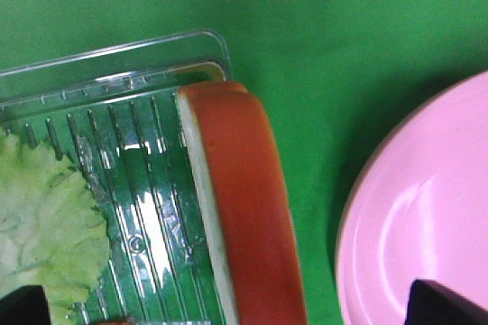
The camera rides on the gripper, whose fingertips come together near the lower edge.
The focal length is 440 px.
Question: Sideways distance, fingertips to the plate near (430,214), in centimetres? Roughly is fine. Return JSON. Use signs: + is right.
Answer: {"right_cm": 11}

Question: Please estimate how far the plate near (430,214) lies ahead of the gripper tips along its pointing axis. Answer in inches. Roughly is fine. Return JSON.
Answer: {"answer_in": 5}

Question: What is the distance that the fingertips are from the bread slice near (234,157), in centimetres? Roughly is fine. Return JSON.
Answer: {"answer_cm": 4}

